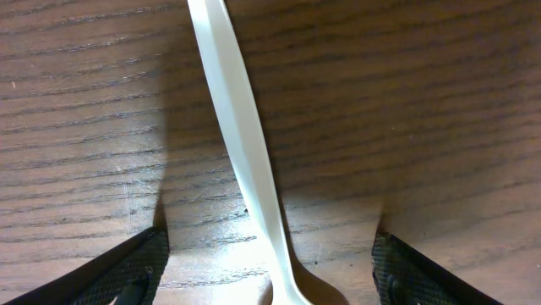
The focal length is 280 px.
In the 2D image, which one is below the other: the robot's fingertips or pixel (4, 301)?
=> pixel (4, 301)
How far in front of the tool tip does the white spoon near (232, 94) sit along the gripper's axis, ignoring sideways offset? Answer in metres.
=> 0.005 metres
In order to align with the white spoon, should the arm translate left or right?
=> left
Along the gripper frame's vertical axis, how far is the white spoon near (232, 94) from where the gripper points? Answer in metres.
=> 0.053 metres up
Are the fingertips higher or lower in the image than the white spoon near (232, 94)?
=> lower
